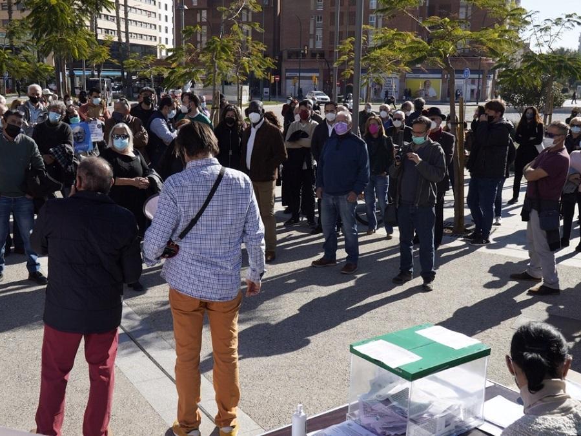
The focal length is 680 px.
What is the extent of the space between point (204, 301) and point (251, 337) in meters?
2.02

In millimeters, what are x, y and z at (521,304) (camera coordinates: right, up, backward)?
(2399, -900, -7192)

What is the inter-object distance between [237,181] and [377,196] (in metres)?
6.53

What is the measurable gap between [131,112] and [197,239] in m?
7.56

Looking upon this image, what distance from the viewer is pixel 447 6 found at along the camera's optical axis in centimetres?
8011

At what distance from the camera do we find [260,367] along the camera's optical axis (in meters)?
5.48

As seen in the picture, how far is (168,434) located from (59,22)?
12665mm

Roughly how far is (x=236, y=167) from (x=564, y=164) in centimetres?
403

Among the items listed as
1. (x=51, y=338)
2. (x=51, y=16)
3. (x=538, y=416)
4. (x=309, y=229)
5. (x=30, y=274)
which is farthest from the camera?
(x=51, y=16)

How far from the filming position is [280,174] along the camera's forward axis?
12977mm

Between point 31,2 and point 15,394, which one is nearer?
point 15,394

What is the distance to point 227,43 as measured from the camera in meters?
17.1

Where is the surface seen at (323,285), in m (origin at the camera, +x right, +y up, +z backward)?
(0.38, -0.77, -7.75)

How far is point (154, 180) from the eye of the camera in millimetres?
7007

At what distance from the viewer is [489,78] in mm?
79945

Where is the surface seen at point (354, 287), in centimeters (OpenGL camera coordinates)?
(72, -78, -771)

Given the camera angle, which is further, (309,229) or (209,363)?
(309,229)

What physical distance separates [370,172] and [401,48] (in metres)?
2.24

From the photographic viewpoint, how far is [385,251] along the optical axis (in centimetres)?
933

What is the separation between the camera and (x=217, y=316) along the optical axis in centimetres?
422

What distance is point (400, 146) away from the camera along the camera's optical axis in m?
10.9

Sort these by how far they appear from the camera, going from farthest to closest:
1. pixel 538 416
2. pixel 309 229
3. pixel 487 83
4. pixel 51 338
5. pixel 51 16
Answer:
pixel 487 83 → pixel 51 16 → pixel 309 229 → pixel 51 338 → pixel 538 416

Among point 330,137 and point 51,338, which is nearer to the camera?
point 51,338
